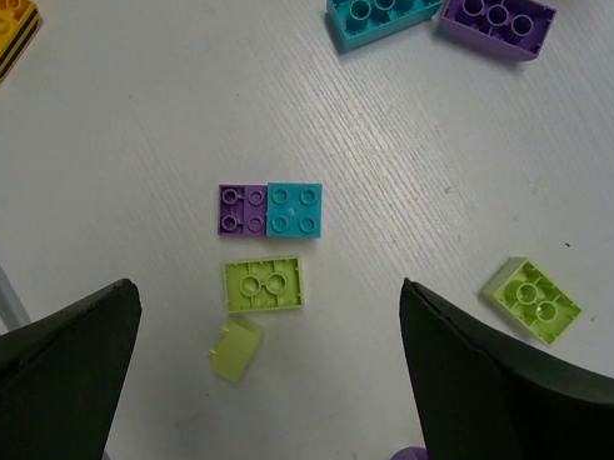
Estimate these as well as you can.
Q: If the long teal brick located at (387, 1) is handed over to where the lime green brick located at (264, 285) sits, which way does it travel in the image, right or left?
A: Left.
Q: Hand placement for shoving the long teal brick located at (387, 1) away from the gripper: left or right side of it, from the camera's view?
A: Left.
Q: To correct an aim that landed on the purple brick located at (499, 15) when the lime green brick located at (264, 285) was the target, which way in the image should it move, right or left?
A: Left.
